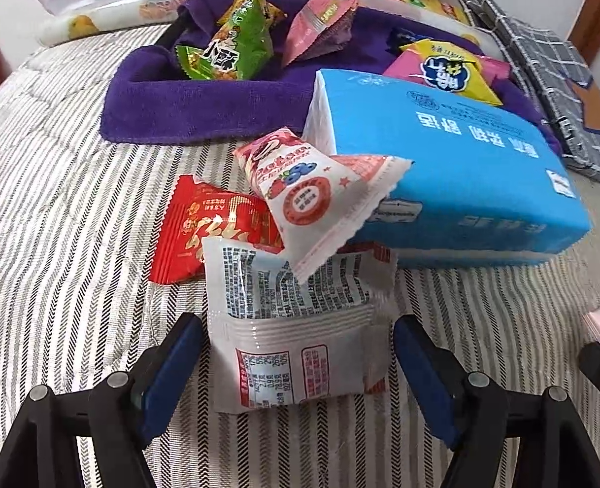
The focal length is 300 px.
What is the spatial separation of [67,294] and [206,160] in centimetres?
10.6

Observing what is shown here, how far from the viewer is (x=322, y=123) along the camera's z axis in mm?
117

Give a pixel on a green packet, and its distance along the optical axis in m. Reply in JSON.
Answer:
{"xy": [235, 44], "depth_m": 0.165}

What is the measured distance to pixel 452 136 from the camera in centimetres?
10.9

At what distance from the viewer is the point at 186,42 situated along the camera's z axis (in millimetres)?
196

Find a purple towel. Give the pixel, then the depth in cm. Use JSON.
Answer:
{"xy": [186, 104], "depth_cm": 14.6}

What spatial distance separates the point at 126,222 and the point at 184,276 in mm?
51

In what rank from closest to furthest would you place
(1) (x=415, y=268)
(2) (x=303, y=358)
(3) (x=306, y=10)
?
(2) (x=303, y=358) → (1) (x=415, y=268) → (3) (x=306, y=10)

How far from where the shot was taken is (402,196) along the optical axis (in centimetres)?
9.2

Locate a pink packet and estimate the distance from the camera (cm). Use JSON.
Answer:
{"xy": [318, 29], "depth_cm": 18.8}

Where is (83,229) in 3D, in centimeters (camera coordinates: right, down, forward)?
(-11.6, -0.7, 13.2)

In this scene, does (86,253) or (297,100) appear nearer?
(86,253)

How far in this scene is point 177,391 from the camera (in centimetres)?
8.2

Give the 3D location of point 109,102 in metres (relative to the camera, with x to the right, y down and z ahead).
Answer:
(-0.119, -0.087, 0.146)

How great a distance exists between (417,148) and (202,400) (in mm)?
127

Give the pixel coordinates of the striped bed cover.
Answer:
(33, 241)

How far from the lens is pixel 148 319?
0.116 m

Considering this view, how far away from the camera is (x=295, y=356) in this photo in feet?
0.311

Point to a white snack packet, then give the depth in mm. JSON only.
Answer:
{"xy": [299, 331], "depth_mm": 96}

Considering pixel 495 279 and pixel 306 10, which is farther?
pixel 306 10

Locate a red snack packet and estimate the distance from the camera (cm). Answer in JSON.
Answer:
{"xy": [211, 226], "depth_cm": 11.9}

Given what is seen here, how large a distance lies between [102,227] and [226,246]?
0.284 ft

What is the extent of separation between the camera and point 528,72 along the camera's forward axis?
240mm
